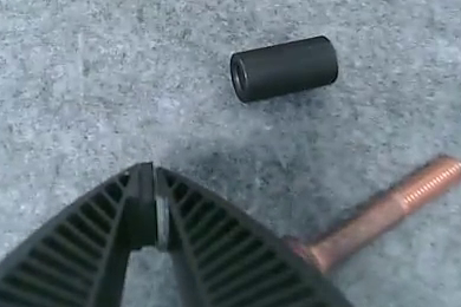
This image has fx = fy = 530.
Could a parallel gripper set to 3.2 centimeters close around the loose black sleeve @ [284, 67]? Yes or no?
yes
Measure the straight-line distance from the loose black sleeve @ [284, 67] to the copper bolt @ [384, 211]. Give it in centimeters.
5.6
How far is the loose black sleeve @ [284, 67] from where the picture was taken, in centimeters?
18.2
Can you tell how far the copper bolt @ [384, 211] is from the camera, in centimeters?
16.7
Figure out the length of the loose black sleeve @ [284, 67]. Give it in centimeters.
3.7
